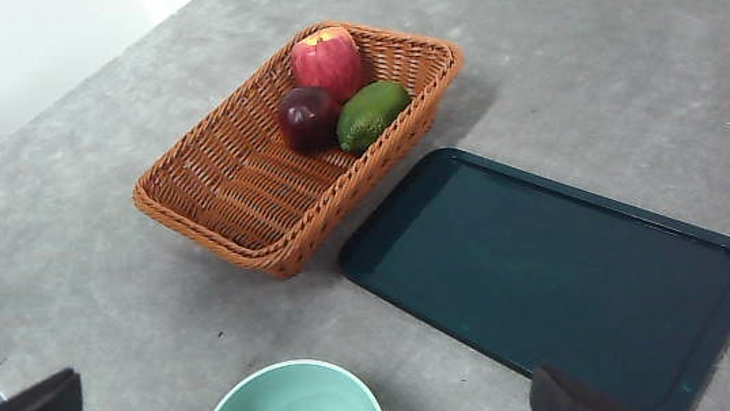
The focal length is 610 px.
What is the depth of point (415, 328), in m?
0.459
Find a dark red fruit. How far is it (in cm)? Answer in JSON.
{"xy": [307, 117], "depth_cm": 56.2}
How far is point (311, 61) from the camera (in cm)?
59.6
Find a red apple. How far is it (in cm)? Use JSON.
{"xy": [328, 61], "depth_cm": 59.2}
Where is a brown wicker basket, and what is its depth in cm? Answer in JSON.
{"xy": [241, 185], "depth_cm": 60.4}
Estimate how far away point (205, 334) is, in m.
0.509
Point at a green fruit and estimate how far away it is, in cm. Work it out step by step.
Location: (370, 113)
Opposite edges: (339, 145), (396, 83)
Size in pixels = √((396 - 339)² + (145 - 83)²) = 84 px
Physical size ≈ 7.6 cm
Distance from the camera = focal length · physical size / size in pixels = 610 · 7.6 / 84 = 55.2 cm
